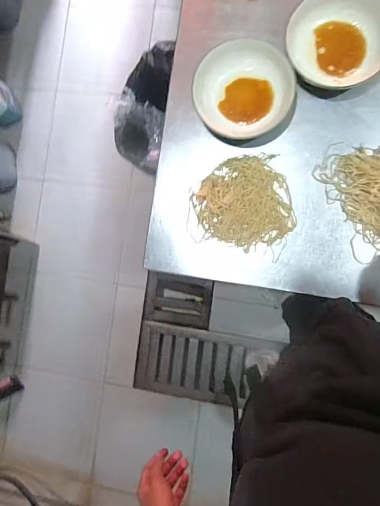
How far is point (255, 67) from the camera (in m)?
0.601
